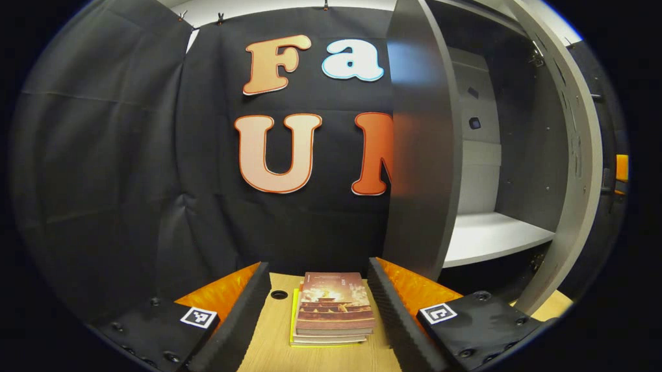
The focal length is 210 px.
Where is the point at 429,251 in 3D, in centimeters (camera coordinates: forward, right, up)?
(28.5, 15.5, -11.8)

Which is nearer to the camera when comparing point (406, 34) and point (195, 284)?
point (406, 34)

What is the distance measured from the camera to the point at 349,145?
653 mm

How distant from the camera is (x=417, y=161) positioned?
37.1 cm

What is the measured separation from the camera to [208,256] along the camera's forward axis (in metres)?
0.72

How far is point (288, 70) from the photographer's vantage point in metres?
0.65

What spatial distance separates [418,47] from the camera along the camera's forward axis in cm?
27.5

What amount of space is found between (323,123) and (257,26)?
0.67 meters

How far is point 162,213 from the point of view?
1.882ft

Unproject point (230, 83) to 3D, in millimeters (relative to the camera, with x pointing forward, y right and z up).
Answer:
(660, -393, 459)

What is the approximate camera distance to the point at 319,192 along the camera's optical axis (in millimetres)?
681

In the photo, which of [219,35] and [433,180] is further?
[219,35]

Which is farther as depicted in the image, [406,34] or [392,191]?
[392,191]

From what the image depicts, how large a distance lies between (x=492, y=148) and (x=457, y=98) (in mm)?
421

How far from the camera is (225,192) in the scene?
730 millimetres

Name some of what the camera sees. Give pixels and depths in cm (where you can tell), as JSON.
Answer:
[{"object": "cabinet", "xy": [420, 148], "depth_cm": 35.4}, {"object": "door", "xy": [582, 161]}, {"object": "white shelf", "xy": [492, 237]}]

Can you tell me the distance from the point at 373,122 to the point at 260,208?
515 millimetres

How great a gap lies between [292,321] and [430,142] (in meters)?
0.55
